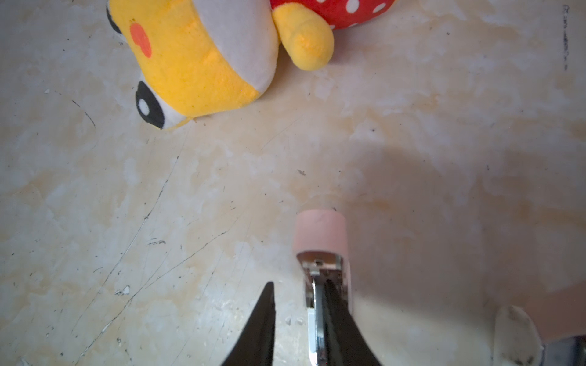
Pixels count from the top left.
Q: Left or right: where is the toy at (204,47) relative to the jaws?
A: My answer: left.
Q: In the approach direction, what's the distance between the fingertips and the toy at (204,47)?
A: 0.061 metres more.
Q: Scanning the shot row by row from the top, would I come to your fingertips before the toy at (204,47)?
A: No.
